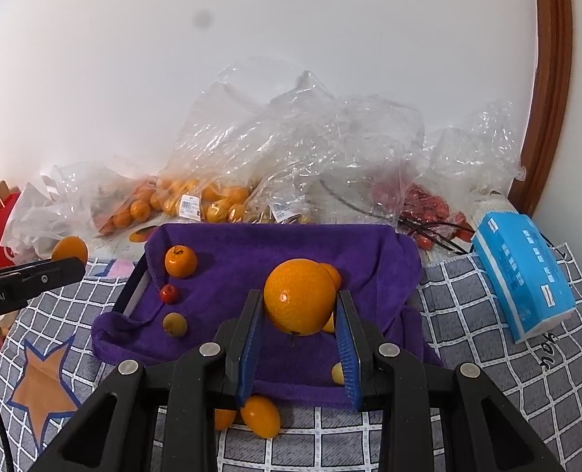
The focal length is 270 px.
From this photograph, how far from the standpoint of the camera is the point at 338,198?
1.187ft

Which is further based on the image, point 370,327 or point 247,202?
point 247,202

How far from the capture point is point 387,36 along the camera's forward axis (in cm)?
31.2

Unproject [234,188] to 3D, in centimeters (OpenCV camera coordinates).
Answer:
(-9.0, -7.4, 42.2)

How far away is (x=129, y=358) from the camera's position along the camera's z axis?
22.2 centimetres

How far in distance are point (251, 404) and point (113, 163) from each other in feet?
1.811

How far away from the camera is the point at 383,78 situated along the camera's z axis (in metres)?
0.357

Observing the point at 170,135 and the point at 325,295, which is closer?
the point at 325,295

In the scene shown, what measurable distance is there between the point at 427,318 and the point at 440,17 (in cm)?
43.8

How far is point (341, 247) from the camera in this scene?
1.099ft

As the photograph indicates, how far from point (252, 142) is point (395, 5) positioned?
31.7 centimetres

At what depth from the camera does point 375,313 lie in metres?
0.271

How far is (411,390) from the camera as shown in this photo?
0.188 ft

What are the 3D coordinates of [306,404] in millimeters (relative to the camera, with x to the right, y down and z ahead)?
(13, 150, 210)

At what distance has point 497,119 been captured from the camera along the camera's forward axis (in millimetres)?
294

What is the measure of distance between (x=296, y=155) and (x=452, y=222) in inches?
9.38

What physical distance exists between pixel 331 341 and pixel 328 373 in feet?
0.114

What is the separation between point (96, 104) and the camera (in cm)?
40.2

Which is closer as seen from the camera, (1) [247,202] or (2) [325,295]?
(2) [325,295]

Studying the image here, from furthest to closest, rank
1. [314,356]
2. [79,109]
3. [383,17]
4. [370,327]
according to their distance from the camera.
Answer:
[79,109] > [383,17] > [314,356] > [370,327]

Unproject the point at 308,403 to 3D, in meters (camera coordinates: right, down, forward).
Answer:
(0.014, 0.147, 0.207)

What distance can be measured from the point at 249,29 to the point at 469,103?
384 mm

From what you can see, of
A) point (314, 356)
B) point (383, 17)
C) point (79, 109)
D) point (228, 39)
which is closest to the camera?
point (314, 356)
